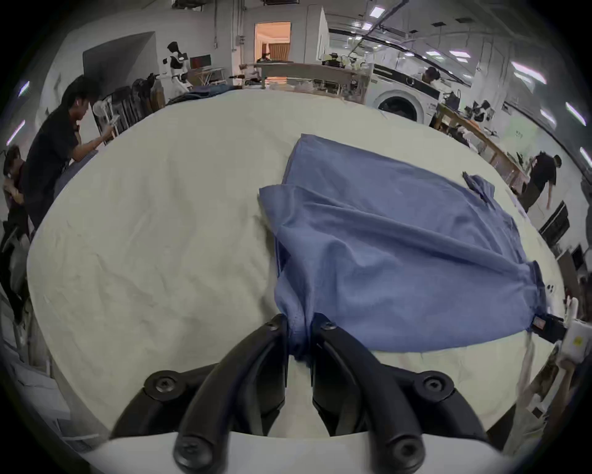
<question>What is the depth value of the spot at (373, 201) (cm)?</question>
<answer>Looks like 21.9cm.</answer>
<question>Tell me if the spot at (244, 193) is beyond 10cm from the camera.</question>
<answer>Yep</answer>
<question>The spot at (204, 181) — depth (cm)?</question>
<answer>Somewhere near 20.8cm.</answer>
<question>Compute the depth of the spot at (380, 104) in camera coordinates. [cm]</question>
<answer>About 99.1cm.</answer>
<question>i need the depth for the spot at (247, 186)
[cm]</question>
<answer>About 20.8cm.</answer>
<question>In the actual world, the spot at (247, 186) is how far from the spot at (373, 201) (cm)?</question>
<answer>Straight line: 16.6cm.</answer>
